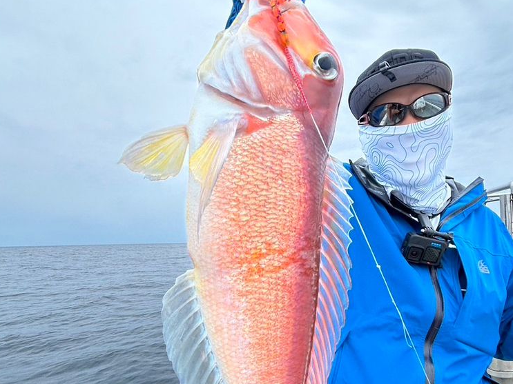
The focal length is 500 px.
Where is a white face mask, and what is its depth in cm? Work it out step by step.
Position in the image: (412, 160)
Endpoints: (386, 127), (444, 203)
Apparent size = √((444 − 386)² + (203 − 127)²) = 96 px
Physical size ≈ 16.8 cm
Distance from the camera = focal length × physical size ÷ apparent size = 500 × 16.8 ÷ 96 = 87.5 cm
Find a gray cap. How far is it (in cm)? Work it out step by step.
Position in the image: (399, 76)
Endpoints: (349, 94), (444, 63)
Apparent size = √((444 − 349)² + (94 − 63)²) = 100 px
Physical size ≈ 17.2 cm
Distance from the camera = focal length × physical size ÷ apparent size = 500 × 17.2 ÷ 100 = 86.0 cm
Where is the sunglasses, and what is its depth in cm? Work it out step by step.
Position in the image: (402, 110)
Endpoints: (358, 122), (449, 100)
Apparent size = √((449 − 358)² + (122 − 100)²) = 94 px
Physical size ≈ 16.4 cm
Distance from the camera = focal length × physical size ÷ apparent size = 500 × 16.4 ÷ 94 = 87.2 cm
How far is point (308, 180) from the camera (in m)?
0.544
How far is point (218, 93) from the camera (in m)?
0.559
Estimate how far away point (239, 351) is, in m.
0.547
